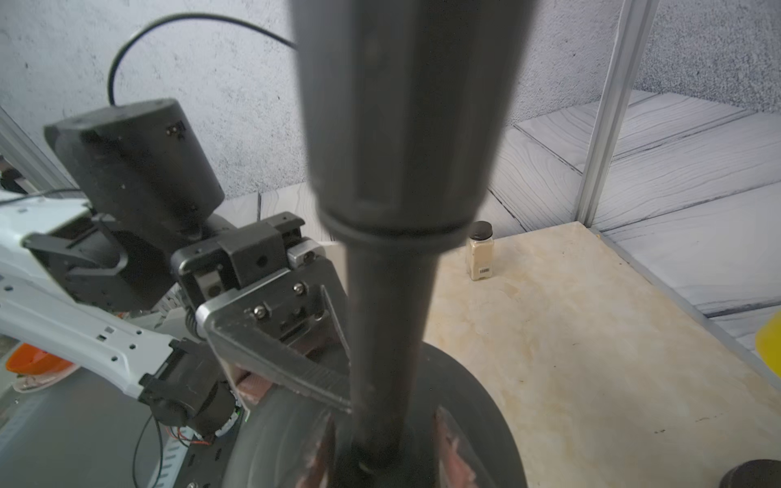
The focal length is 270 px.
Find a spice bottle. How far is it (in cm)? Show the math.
Location: (481, 231)
Endpoints: (478, 279), (481, 220)
Span in pixels = sqrt((481 - 478)^2 + (279 - 220)^2) = 59 px
True span: about 11.0 cm
Depth = focal length * true span / span in pixels = 270 * 11.0 / 59 = 50.3 cm
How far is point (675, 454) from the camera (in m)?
0.309
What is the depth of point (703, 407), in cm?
33.6
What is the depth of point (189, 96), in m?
0.438
